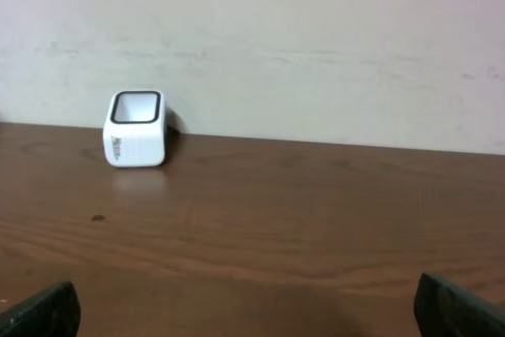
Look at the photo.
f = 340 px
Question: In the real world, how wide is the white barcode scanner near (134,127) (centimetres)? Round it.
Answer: 9 centimetres.

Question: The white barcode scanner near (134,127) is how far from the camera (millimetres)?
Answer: 478 millimetres.

